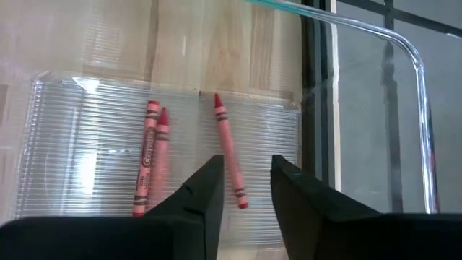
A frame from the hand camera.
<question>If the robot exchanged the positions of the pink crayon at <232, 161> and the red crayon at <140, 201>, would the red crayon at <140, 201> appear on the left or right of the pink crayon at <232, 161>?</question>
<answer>Right.</answer>
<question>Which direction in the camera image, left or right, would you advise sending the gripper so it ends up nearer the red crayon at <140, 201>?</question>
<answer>Left.</answer>
